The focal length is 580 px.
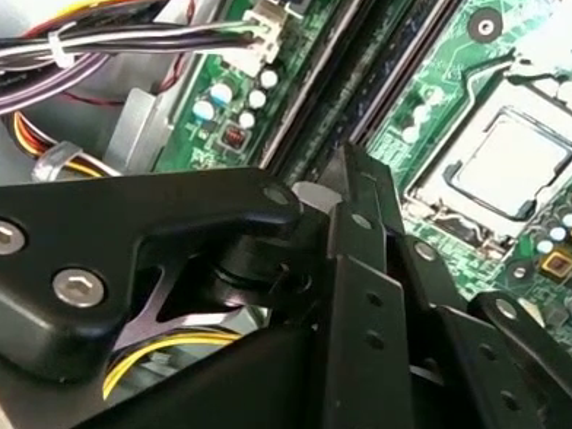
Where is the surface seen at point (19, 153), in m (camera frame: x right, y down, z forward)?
(-0.101, -0.023, 0.225)

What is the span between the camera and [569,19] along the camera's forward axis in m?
0.192

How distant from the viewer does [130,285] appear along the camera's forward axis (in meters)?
0.080

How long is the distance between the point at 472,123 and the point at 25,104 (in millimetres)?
150

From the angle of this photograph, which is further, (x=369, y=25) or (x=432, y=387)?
(x=369, y=25)

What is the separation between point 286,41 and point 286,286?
11.8 centimetres

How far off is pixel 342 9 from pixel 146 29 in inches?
2.62

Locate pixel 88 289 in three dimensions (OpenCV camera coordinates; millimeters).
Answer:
(-25, 10, 75)

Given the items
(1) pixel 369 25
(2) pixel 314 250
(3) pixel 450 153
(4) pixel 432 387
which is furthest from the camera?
(3) pixel 450 153

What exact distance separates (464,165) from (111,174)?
137 mm

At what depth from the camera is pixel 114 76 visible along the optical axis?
0.783 ft

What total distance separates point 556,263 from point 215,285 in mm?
173

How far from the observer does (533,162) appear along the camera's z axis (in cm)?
21.4

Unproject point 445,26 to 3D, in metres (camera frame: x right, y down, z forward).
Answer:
(0.055, -0.064, 0.196)

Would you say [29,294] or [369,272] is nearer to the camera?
[29,294]

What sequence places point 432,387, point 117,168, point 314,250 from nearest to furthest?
1. point 432,387
2. point 314,250
3. point 117,168

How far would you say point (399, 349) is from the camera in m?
0.085

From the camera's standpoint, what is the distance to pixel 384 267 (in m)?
0.110

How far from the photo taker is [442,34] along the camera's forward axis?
198 mm

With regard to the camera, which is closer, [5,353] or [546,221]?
[5,353]

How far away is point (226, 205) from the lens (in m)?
0.107

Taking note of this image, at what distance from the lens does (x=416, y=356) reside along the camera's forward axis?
105 millimetres

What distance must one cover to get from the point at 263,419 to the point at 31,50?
129 millimetres
